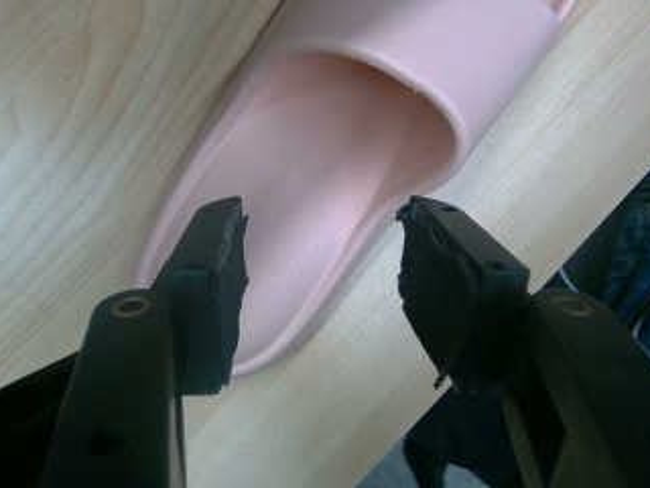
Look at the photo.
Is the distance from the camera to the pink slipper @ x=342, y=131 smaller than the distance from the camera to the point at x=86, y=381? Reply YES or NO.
NO

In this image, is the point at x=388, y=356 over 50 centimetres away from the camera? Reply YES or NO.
NO

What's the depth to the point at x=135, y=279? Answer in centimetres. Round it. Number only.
21

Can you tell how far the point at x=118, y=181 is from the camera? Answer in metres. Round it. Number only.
0.21

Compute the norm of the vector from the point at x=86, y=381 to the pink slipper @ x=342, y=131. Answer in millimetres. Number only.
183

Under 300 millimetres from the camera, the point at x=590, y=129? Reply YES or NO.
YES

